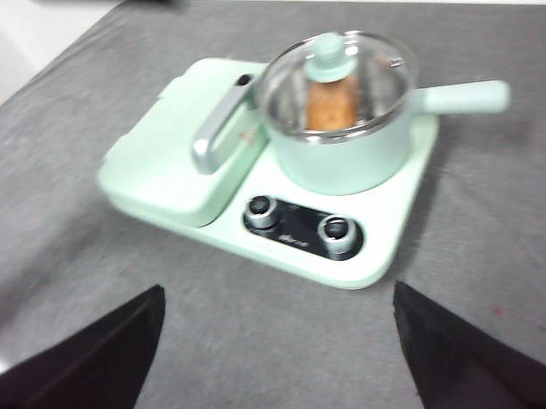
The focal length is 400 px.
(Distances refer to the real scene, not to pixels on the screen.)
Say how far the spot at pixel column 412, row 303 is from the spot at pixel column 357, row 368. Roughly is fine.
They're about 12 in apart.
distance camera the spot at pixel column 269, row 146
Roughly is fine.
It's about 19 in away.
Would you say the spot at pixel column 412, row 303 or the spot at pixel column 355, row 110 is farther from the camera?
The spot at pixel column 355, row 110 is the farther one.
